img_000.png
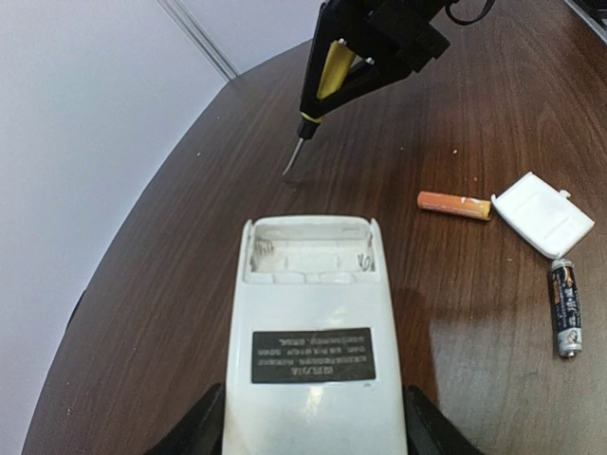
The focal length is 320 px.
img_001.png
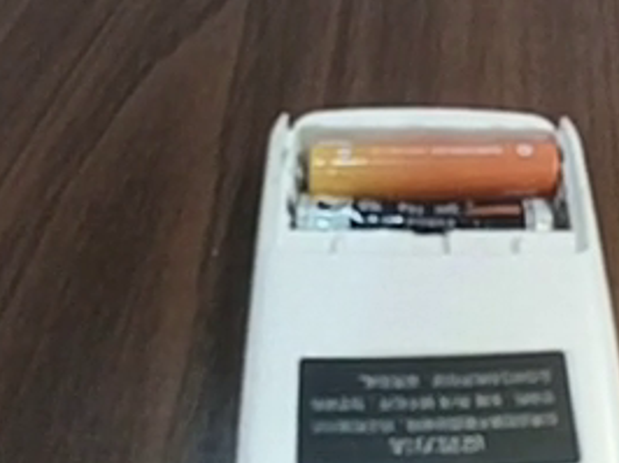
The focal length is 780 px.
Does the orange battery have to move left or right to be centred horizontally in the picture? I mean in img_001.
left
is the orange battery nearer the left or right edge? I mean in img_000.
right
